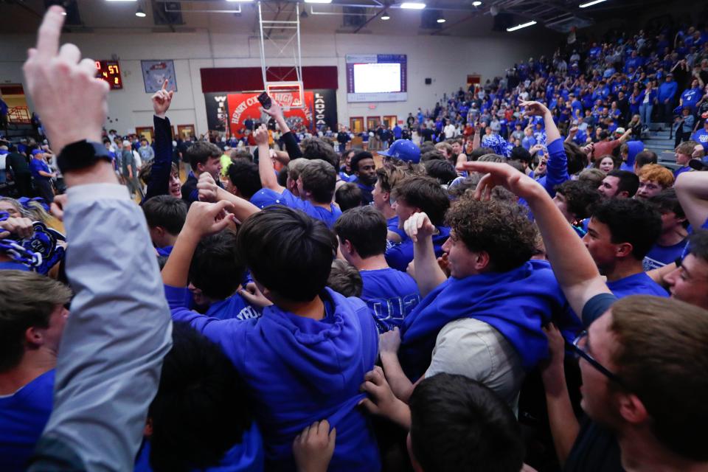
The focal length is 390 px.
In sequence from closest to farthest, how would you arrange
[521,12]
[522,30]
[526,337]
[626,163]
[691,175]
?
[526,337]
[691,175]
[626,163]
[521,12]
[522,30]

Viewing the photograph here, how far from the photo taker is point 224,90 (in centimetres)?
1892

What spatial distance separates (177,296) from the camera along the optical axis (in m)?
1.32

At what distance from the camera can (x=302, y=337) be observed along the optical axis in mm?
1118

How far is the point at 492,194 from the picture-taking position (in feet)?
8.06

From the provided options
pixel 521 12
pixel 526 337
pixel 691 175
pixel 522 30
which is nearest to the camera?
pixel 526 337

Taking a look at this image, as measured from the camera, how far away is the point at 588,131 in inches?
490

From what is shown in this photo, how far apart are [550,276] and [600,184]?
264cm

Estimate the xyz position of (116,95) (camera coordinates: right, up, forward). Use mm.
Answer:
(-10731, 6359, 17656)

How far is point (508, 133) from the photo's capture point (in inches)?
665

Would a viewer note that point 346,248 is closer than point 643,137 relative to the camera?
Yes

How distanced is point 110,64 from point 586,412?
21439 mm

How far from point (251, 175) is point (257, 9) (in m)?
17.6

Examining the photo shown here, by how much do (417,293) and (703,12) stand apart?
1918 cm

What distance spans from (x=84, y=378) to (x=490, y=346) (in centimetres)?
114

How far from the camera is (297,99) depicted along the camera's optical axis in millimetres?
19531

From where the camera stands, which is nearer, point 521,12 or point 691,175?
point 691,175

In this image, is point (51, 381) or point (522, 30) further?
point (522, 30)

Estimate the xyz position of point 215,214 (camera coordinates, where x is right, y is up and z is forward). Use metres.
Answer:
(-0.47, 0.07, 1.34)

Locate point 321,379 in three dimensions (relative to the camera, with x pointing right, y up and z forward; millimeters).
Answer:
(-94, -419, 1139)

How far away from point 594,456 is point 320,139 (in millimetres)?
4501

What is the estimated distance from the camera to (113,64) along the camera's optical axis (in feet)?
56.8

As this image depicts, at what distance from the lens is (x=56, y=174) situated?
1062 cm
